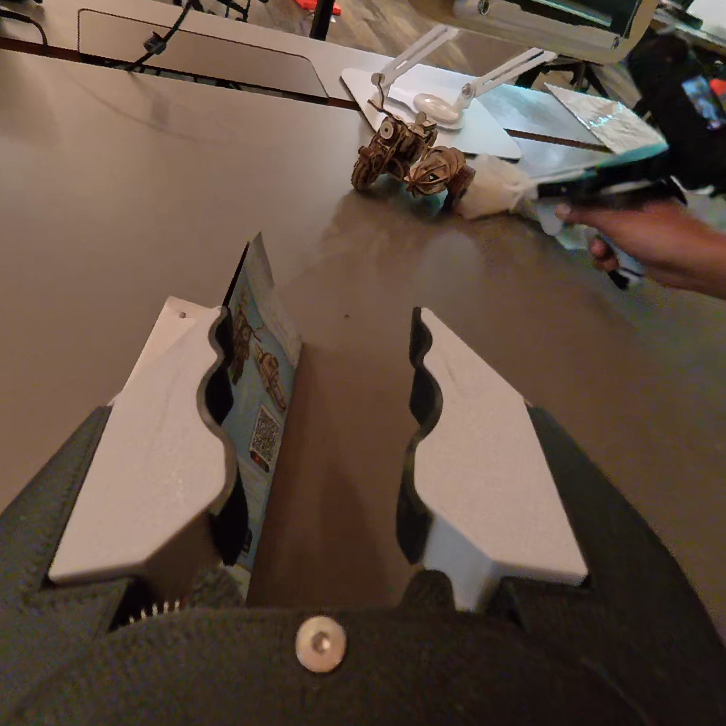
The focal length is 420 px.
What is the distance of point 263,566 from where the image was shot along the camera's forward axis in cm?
19.8

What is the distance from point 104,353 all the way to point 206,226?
0.13 m

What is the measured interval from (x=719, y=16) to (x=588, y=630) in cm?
720.1

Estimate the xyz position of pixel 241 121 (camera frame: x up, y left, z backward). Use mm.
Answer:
(236, 121, -398)

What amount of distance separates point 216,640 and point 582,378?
369mm

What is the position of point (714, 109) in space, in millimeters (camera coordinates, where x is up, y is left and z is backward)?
(185, -252, -328)

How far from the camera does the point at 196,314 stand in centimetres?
25.6

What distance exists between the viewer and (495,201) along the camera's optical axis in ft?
1.48

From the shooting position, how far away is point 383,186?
0.42m

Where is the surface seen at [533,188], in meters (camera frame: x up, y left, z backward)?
(0.176, -0.168, -0.440)

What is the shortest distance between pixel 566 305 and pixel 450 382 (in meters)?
0.36

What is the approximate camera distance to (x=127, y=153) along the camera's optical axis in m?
0.32

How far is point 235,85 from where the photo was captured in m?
0.44

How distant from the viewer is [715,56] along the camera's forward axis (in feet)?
7.38

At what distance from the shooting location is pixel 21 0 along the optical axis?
1.240 feet

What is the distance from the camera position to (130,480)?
7.2 cm

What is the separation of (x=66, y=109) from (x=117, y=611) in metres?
0.41

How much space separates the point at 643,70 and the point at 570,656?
427 millimetres
